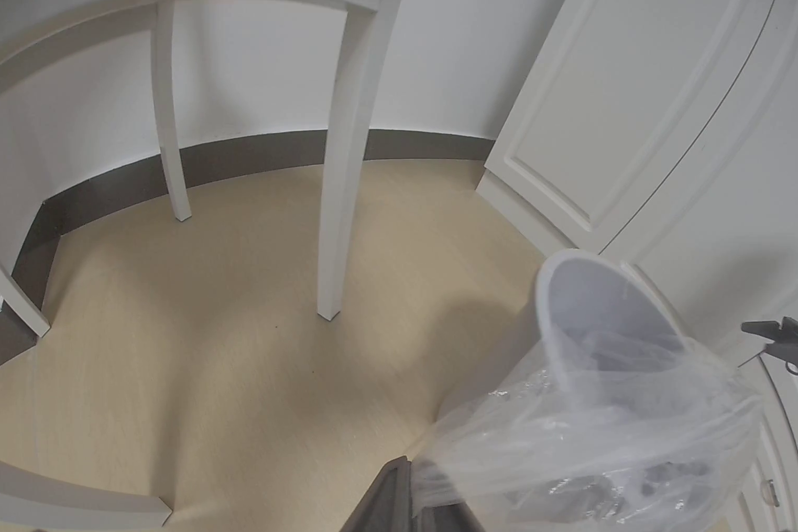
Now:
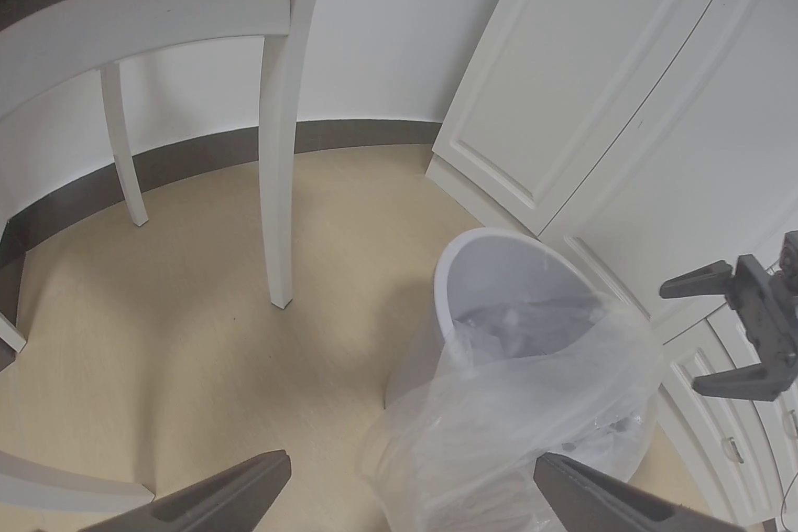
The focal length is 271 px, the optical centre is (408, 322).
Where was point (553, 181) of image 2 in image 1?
[612, 205]
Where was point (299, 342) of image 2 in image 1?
[345, 357]
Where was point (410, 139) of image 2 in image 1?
[461, 155]
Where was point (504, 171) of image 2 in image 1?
[561, 191]
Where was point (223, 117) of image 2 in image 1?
[276, 118]
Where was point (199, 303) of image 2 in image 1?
[240, 306]
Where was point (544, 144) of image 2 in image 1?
[604, 165]
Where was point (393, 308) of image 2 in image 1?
[447, 329]
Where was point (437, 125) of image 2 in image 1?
[489, 142]
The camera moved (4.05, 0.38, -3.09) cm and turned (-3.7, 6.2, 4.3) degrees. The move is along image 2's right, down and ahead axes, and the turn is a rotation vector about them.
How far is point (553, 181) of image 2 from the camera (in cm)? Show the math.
Same point in image 1: (612, 205)
Lens distortion: too large to triangulate
Depth by eye ~ 53.0 cm
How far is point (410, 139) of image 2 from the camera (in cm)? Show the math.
Same point in image 1: (461, 155)
Lens distortion: too large to triangulate
Depth by eye ~ 88.5 cm
